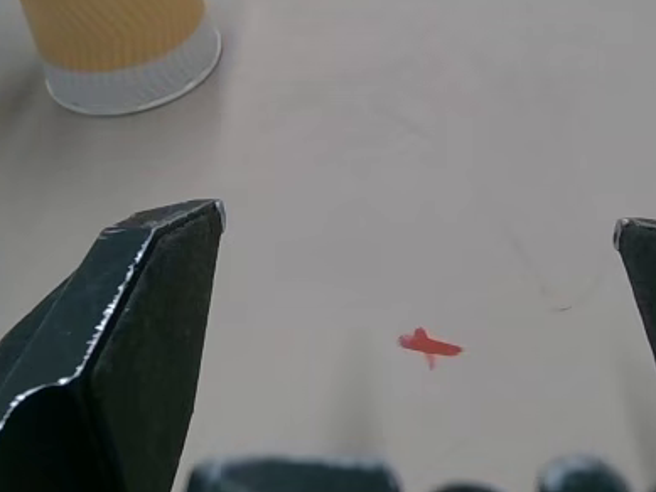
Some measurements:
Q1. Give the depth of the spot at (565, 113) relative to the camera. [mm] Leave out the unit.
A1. 231

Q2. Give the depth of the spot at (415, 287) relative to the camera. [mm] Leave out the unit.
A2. 190

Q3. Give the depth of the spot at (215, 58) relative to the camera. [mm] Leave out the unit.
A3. 274

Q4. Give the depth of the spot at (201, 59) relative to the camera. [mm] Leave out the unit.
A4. 267

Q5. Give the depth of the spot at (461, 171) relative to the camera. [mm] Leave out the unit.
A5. 218

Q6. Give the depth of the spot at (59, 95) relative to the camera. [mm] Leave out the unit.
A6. 264

